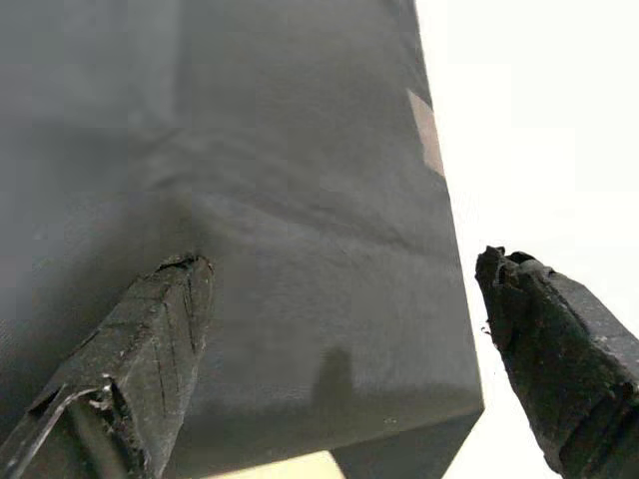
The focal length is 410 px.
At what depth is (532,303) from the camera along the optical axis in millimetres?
80

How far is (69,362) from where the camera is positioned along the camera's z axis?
6.3cm

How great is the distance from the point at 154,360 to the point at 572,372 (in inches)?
2.78

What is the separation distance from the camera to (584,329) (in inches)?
2.63

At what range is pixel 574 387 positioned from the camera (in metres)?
0.068

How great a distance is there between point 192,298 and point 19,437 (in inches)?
1.54

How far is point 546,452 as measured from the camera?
0.252 ft

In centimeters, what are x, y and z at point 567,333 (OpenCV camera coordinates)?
(4.2, 1.6, 6.9)

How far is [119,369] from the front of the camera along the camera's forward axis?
0.061 m

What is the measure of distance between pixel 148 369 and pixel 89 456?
0.014m

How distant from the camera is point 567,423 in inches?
2.77

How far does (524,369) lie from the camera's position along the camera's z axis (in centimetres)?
8.3

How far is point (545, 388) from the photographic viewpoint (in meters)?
0.076

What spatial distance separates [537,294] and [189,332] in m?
0.070

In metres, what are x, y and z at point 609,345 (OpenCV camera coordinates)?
(0.045, 0.016, 0.063)

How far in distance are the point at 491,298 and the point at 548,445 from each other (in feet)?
0.103

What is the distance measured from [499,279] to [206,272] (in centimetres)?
6.9

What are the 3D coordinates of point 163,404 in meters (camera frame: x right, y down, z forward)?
(-0.028, 0.030, 0.073)
